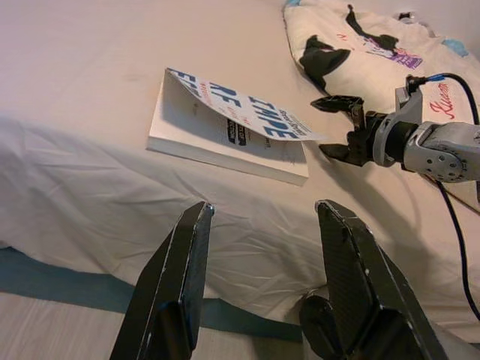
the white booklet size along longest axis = 183 mm
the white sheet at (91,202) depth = 319 mm
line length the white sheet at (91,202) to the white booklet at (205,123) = 150 mm
